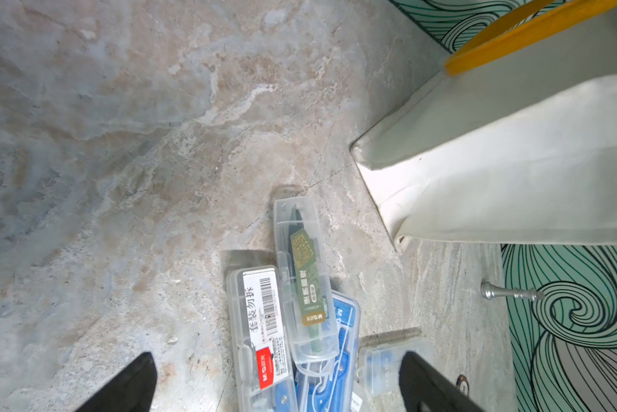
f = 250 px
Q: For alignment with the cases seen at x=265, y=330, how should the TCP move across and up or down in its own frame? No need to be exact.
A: It's 10 mm to the left and 70 mm down.
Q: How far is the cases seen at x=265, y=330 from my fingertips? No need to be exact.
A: Something like 101 mm.
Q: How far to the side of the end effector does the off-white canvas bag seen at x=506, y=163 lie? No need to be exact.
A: About 209 mm to the right, I think.
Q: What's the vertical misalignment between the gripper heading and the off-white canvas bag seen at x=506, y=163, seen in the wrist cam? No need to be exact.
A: Roughly 26 mm up.
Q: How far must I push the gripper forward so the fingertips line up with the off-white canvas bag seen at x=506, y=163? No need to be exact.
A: Approximately 163 mm.
